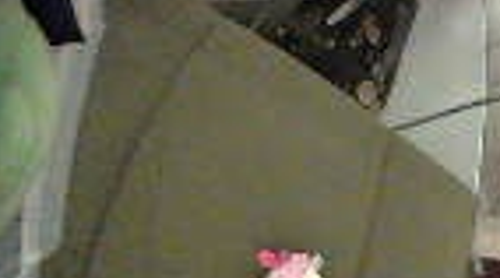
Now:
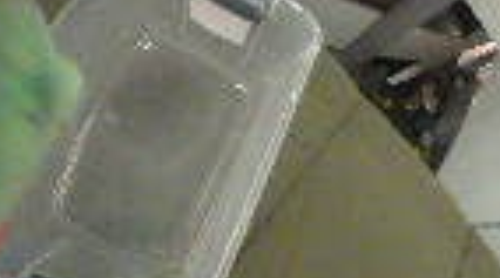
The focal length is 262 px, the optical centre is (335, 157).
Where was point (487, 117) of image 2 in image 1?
[429, 36]
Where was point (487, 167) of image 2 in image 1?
[437, 84]
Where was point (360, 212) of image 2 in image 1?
[233, 133]
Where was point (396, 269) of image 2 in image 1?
[294, 187]
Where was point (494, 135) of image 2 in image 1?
[439, 52]
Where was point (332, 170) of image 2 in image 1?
[190, 96]
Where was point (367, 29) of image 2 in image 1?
out of view
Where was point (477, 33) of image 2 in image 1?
out of view
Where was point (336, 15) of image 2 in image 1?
out of view
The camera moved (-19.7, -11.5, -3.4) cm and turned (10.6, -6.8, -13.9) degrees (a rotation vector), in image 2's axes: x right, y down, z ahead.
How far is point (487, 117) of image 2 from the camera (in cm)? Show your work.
In image 1: (429, 36)
Lens distortion: too large to triangulate
Depth: about 425.2 cm
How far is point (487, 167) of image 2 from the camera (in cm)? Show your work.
In image 1: (437, 84)
Lens distortion: too large to triangulate
Depth: about 337.2 cm
